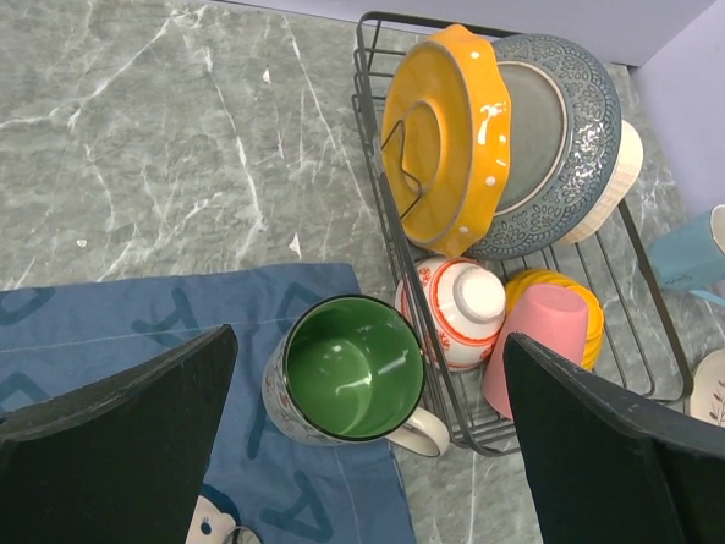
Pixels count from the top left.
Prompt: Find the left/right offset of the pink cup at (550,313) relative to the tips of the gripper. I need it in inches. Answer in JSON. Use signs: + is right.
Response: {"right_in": 5.2}

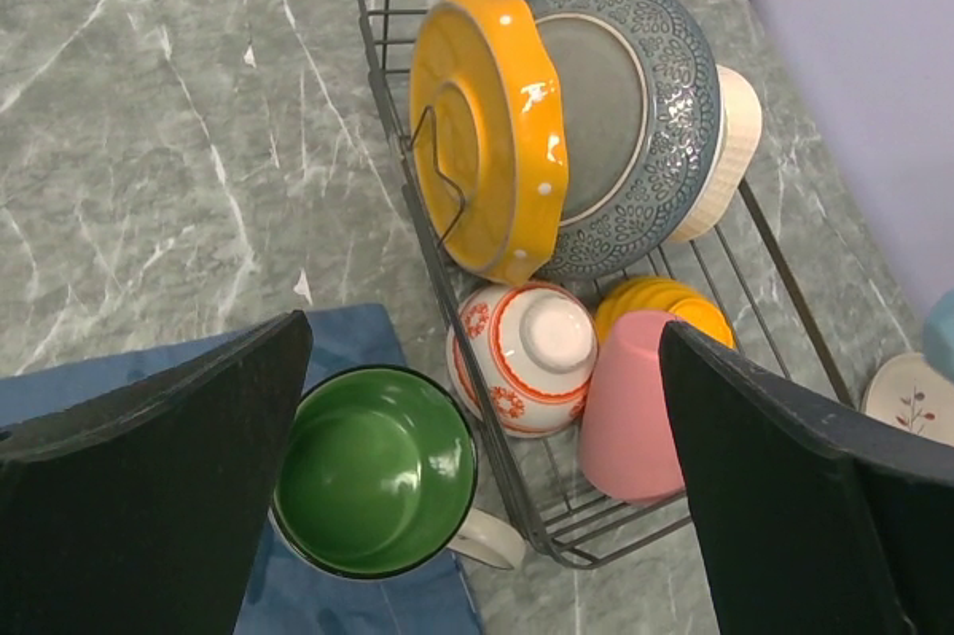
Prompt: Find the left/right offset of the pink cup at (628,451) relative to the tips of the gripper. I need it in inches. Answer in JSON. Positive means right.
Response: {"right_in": 3.1}

